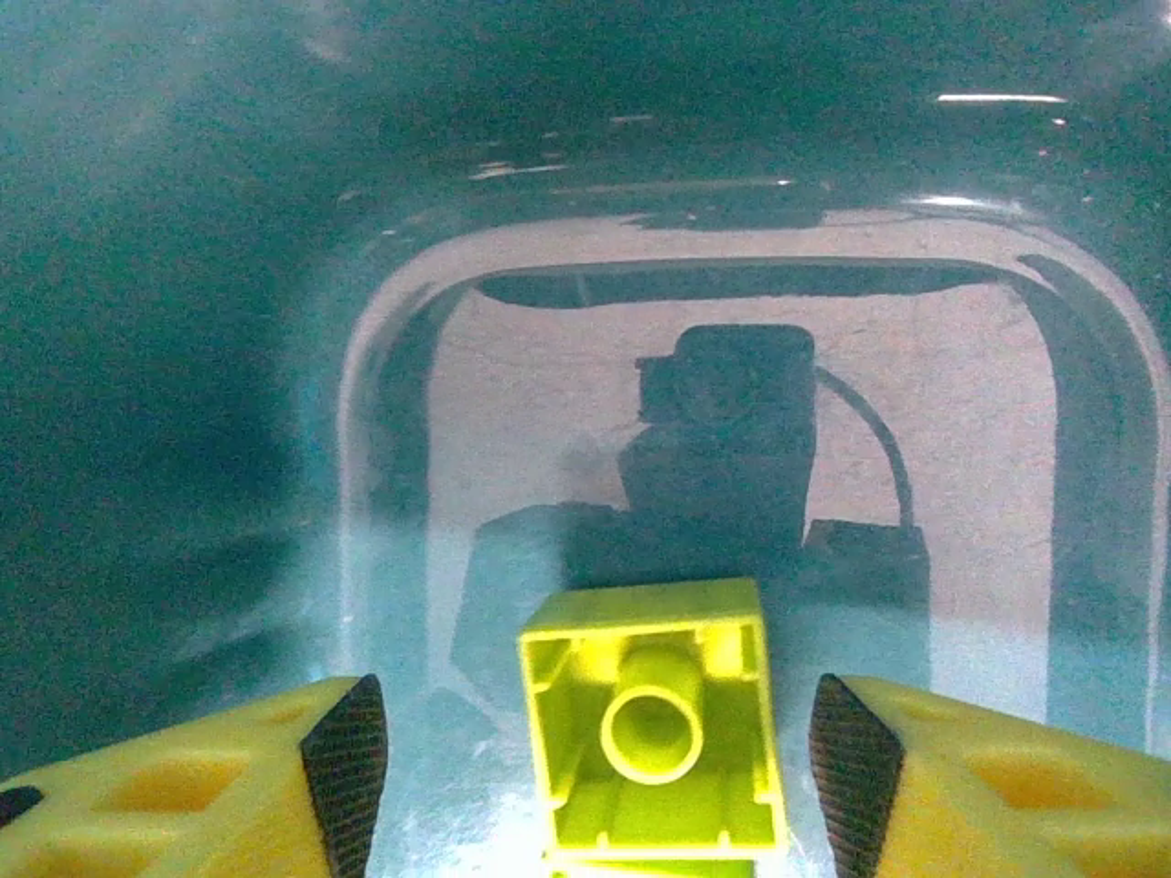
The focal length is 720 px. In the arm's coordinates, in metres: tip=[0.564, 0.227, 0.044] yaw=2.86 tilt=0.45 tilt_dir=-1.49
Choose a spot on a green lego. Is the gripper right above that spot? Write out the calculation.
Green lego: pixel (650, 741)
Spot straight below the gripper: (607, 690)
Gap right in the picture ≈ 0.006 m
Gap up in the picture ≈ -0.008 m
Picture right, in the arm's axes = (cos(yaw), sin(yaw)) = (cos(2.86), sin(2.86)) = (-0.961, 0.278)
Picture up, in the arm's axes = (-sin(yaw), cos(yaw)) = (-0.278, -0.961)
Move = gap right * picture right + gap up * picture up = 0.006 * (-0.961, 0.278) + (-0.008) * (-0.278, -0.961) = (-0.004, 0.009) m
Goal = tip + move = (0.564, 0.227) + (-0.004, 0.009) = (0.560, 0.236) m
Distance to move = sqrt((-0.004)^2 + 0.009^2) = 0.010 m
Lined up (within 0.02 m)? 0.010 < 0.02, so yes
